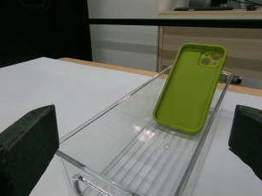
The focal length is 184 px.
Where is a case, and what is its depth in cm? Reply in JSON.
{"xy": [190, 87], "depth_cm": 28.6}
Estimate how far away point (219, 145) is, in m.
0.240
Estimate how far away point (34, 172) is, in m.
0.072
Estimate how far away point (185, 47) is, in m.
0.321
